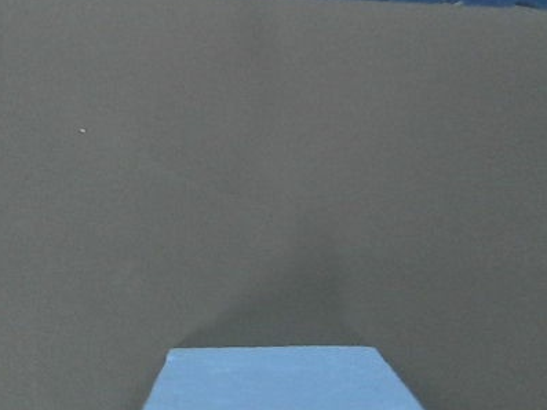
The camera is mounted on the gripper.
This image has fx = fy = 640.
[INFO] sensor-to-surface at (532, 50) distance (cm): 17.9
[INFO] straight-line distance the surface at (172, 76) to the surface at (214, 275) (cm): 5.7
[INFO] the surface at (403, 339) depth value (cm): 18.0
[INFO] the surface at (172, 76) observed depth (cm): 17.7
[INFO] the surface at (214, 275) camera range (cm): 17.8
